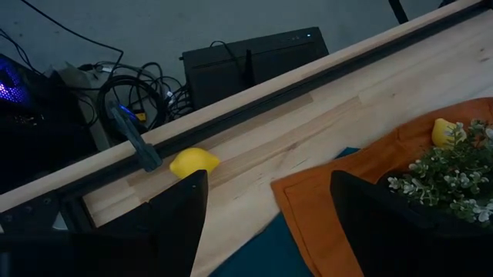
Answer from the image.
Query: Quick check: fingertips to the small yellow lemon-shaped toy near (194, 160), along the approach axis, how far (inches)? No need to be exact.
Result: 7 inches
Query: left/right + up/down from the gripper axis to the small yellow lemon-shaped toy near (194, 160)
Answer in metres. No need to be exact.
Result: 0.08 metres to the left, 0.07 metres down
